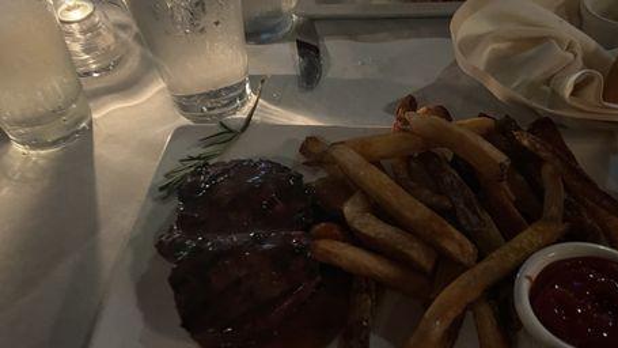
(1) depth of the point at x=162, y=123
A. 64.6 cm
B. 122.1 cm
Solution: A
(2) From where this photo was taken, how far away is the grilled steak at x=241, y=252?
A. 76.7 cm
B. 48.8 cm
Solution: B
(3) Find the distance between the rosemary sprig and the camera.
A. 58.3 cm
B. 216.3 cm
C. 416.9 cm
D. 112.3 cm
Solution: A
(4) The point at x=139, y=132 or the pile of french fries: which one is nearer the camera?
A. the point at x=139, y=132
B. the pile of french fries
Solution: B
